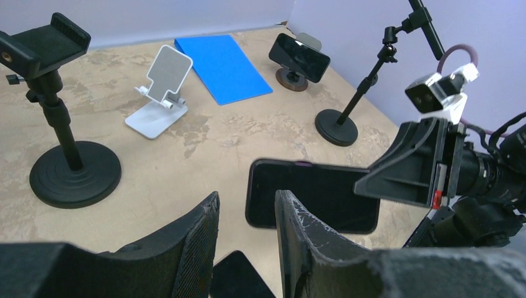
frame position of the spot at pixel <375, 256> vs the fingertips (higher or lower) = lower
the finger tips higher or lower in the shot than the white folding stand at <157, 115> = lower
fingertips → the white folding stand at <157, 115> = 42.2 cm
